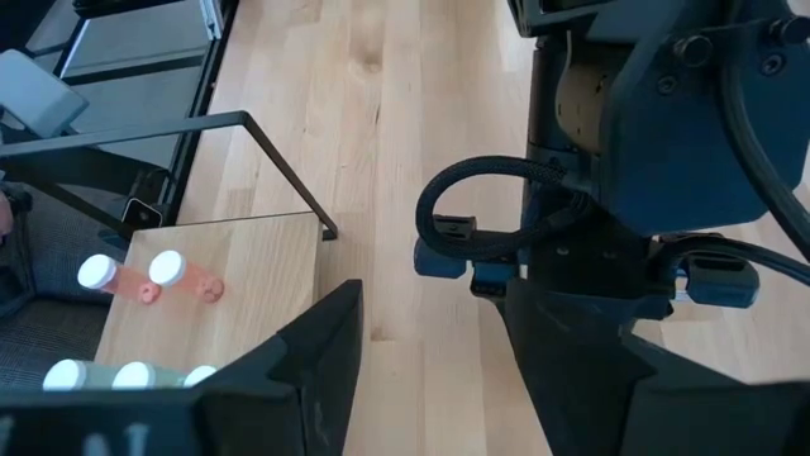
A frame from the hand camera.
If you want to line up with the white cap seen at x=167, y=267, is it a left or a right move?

left

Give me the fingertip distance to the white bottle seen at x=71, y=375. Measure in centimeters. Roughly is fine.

31 centimeters

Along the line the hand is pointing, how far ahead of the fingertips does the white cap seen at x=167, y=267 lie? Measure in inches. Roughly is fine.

7 inches

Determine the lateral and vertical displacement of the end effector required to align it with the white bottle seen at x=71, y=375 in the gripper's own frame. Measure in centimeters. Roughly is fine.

25 centimeters left, then 14 centimeters down

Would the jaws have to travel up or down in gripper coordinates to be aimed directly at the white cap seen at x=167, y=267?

down

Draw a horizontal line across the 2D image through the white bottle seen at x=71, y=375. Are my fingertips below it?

no

